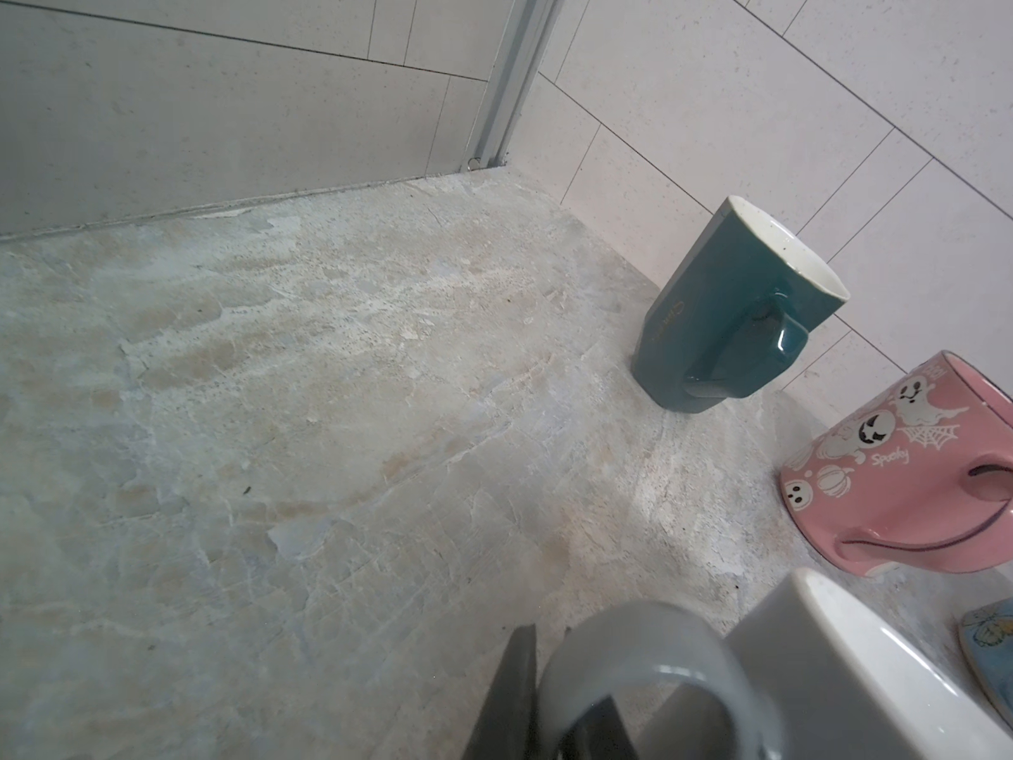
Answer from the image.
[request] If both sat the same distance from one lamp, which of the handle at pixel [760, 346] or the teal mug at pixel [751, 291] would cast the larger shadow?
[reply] the teal mug
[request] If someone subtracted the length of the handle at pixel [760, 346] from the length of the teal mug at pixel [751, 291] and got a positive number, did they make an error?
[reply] no
